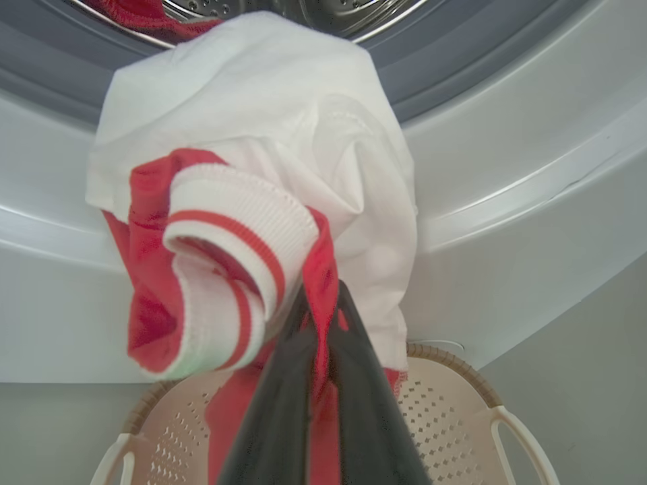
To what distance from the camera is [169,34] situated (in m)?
0.19

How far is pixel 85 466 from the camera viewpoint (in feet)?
1.02

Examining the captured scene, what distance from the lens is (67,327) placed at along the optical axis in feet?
0.85

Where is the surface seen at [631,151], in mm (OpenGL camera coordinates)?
(162, 48, -168)

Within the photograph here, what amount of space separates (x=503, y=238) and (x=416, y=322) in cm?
12.3

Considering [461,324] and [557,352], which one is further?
[557,352]

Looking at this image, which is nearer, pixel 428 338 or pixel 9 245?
pixel 9 245

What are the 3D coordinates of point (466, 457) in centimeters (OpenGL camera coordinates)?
(12.6, -19.0, -27.4)

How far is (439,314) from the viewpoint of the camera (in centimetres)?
29.5

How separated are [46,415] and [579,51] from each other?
53.2 cm

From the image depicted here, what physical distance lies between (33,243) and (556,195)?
30.7 cm

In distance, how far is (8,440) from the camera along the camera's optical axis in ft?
1.02

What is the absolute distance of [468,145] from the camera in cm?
17.9

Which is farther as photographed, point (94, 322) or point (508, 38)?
point (94, 322)

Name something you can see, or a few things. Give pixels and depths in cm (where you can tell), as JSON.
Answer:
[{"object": "red fabric", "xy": [318, 283]}, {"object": "basket", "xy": [449, 405], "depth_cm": 29.5}, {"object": "striped cuff", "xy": [227, 269]}]

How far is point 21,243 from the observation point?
0.607 ft

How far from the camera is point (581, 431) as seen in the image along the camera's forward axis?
43.0cm
